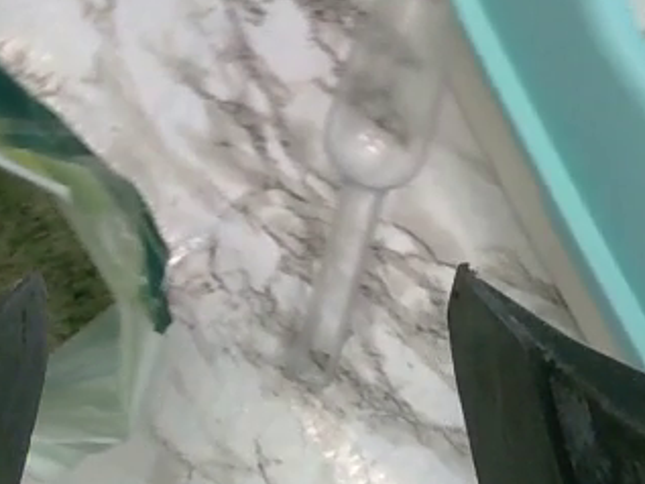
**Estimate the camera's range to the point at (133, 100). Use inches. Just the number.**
18.3

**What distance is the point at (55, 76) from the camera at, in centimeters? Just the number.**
45.8

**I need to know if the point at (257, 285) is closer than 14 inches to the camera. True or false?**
False.

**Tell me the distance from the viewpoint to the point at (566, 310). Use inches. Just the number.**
19.5

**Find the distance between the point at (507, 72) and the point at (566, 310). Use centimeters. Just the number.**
16.6

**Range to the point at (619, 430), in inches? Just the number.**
3.2

